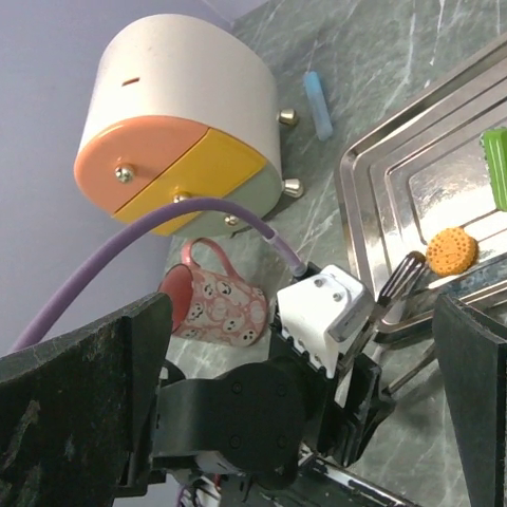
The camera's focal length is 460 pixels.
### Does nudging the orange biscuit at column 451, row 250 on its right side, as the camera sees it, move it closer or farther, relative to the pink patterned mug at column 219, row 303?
closer

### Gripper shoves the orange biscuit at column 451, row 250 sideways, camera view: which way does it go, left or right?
right

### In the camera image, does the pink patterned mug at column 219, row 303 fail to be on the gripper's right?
yes

